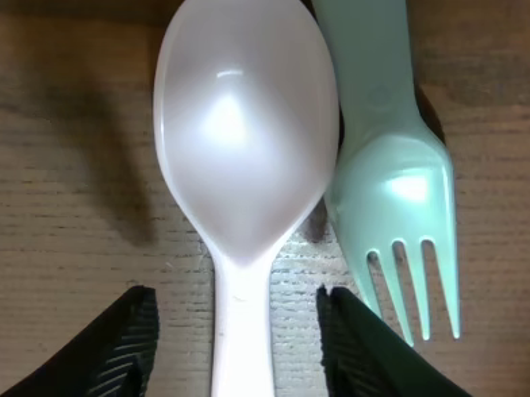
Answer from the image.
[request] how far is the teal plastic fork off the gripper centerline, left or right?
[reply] right by 1.3 inches
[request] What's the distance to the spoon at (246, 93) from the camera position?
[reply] roughly 2.8 inches
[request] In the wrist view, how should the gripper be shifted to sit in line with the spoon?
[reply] right by 0.1 inches, up by 2.0 inches
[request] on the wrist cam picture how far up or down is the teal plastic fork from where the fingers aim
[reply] up by 1.1 inches
